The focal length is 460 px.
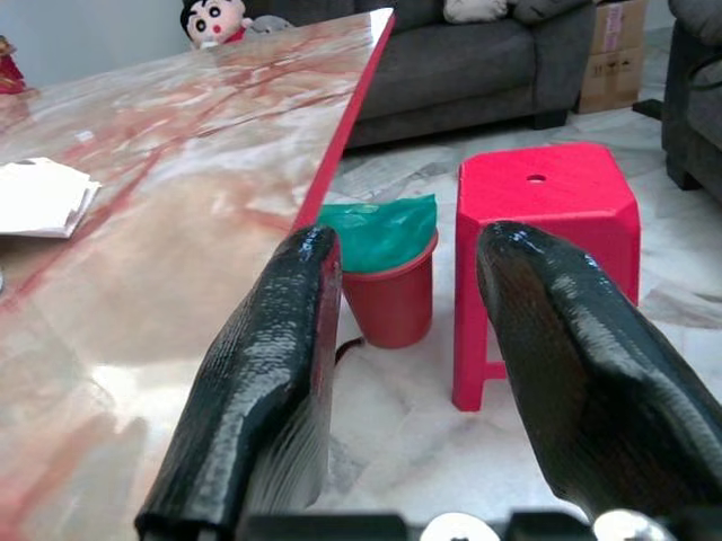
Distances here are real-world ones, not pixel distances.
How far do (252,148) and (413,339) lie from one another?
2.533 ft

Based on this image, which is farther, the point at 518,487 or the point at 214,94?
the point at 518,487

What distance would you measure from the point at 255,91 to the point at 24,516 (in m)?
0.412

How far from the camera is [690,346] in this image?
848 mm

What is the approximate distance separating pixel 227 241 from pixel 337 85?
24.6 cm

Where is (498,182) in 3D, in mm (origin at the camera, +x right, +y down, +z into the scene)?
(235, -140, 771)

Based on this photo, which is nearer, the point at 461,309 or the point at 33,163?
the point at 33,163

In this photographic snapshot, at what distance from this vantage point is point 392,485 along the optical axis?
80.4 cm

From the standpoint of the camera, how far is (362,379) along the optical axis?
995mm

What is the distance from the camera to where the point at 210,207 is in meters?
0.259

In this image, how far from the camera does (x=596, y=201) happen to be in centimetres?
66.1

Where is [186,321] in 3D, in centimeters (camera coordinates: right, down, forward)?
(-6.9, 2.3, 18.0)

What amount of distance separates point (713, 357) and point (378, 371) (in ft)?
2.086

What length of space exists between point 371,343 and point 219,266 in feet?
2.844

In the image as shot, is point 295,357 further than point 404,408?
No

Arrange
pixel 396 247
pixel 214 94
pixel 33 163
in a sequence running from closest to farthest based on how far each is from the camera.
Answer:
pixel 33 163 < pixel 214 94 < pixel 396 247

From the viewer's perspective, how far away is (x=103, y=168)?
14.15 inches

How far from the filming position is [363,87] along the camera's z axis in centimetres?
42.1

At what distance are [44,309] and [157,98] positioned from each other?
403 millimetres

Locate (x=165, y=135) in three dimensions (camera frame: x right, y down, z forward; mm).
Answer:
(-171, -113, 397)

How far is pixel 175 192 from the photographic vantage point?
287 mm

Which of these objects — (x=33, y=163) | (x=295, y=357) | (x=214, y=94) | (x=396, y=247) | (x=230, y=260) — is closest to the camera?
(x=295, y=357)

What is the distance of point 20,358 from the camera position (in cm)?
18.2
